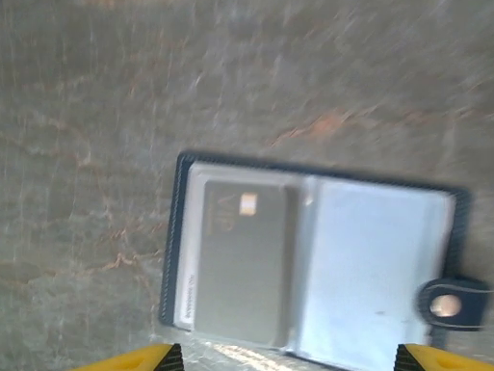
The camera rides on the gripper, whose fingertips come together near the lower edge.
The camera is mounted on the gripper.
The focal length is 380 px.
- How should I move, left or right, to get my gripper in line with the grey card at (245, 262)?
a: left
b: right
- a
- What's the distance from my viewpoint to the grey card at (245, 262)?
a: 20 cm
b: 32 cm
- a
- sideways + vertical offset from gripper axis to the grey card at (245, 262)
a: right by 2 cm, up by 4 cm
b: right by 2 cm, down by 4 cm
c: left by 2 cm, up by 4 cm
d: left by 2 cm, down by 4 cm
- d
